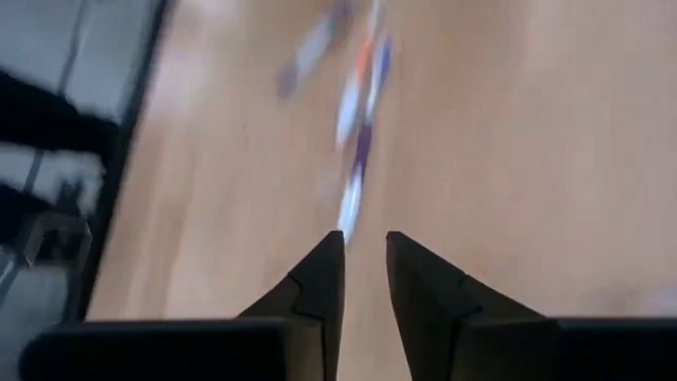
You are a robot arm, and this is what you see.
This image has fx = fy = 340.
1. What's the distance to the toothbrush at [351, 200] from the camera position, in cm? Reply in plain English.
In this image, the depth of the toothbrush at [351, 200] is roughly 27.4 cm.
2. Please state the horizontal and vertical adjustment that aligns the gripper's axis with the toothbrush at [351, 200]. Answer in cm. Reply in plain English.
The sideways and vertical offset from the gripper's axis to the toothbrush at [351, 200] is 0.1 cm to the right and 5.0 cm down.
